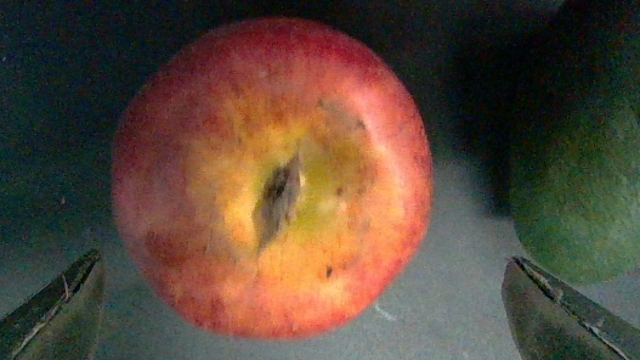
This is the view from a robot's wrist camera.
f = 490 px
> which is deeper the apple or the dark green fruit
The dark green fruit
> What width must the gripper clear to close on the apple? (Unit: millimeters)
About 61 millimetres
